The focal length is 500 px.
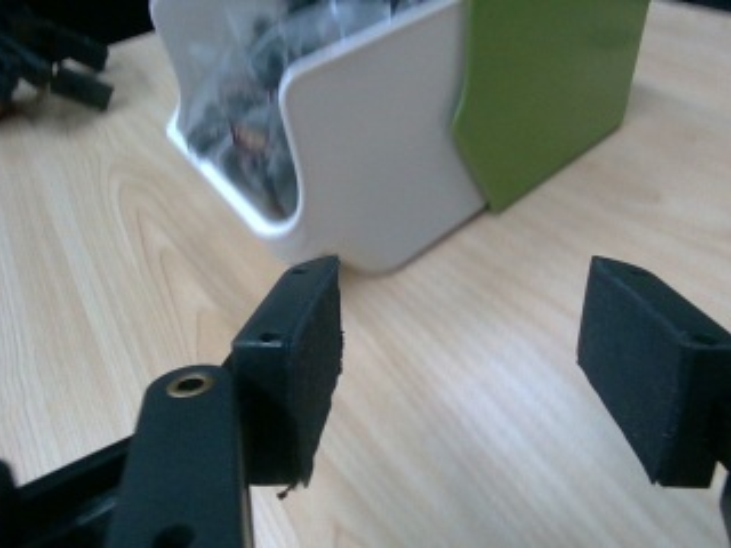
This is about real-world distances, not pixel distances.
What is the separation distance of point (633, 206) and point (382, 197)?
14.0cm

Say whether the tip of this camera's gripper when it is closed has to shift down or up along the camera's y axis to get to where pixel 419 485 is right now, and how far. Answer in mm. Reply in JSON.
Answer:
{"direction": "down", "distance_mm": 68}

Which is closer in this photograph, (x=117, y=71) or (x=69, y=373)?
(x=69, y=373)

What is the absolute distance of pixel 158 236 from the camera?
0.300 m

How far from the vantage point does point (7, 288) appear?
0.290 metres

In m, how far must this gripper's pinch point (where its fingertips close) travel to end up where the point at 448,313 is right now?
0.114

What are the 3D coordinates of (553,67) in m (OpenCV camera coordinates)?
(0.089, -0.097, 0.225)

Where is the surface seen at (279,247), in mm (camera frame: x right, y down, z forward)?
(-33, -10, 198)

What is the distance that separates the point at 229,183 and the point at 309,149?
0.193ft

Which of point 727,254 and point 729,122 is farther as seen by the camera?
point 729,122

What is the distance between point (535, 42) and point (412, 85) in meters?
0.068

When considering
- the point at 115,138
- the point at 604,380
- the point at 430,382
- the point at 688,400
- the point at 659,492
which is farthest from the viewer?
the point at 115,138

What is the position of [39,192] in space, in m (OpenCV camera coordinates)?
(-0.219, -0.055, 0.357)

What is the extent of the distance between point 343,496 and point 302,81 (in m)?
0.141

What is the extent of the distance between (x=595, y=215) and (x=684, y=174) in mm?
64

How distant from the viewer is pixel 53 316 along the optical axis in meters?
0.268

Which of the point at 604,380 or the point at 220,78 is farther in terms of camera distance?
the point at 220,78

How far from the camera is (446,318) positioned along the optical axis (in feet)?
0.727

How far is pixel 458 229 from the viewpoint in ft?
0.854

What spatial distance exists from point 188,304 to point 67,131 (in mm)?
256

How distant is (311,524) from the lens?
0.563ft

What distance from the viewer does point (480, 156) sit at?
226 millimetres

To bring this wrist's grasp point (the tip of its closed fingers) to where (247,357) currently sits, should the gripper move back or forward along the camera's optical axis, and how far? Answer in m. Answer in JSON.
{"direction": "back", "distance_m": 0.039}

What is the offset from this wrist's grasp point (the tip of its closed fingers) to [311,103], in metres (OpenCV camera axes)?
(-0.037, -0.062, 0.054)

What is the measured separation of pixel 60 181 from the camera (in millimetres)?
364

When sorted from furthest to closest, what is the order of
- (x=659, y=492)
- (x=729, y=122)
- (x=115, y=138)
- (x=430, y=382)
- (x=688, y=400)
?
1. (x=115, y=138)
2. (x=729, y=122)
3. (x=430, y=382)
4. (x=659, y=492)
5. (x=688, y=400)

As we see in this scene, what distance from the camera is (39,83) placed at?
388mm
